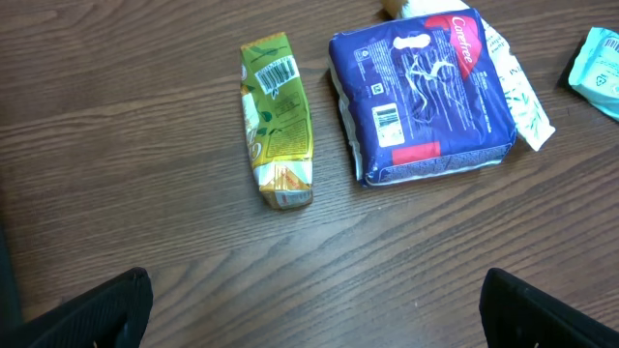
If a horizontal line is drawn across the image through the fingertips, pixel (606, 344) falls below it.
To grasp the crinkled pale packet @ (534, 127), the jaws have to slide right.
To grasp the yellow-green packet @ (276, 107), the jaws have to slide left.
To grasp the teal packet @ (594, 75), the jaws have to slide right.
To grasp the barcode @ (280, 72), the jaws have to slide left.
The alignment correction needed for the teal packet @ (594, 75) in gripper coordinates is 27.6 cm to the right and 2.5 cm up.
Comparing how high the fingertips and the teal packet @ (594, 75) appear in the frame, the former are lower.
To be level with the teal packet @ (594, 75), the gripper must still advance 24.4 cm.
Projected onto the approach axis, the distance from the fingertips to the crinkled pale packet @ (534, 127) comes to 18.7 cm.
